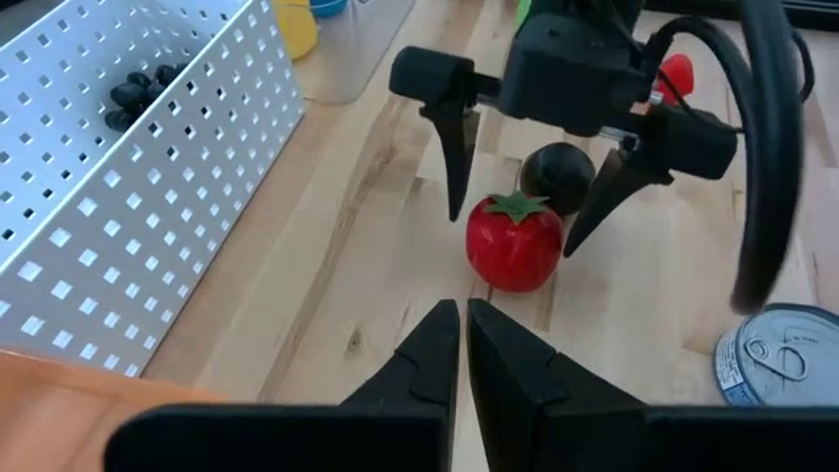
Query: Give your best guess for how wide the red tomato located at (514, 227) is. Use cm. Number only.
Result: 6.1
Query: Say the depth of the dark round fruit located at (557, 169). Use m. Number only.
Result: 0.312
